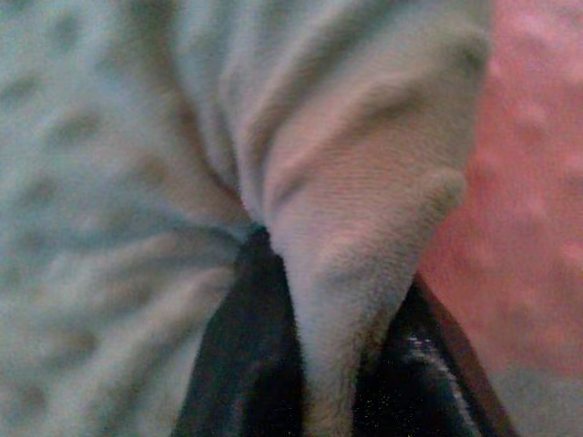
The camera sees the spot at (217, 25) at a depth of 0.073 m.
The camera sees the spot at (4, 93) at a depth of 0.086 m.
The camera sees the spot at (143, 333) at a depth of 0.085 m.
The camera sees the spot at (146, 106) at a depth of 0.080 m.
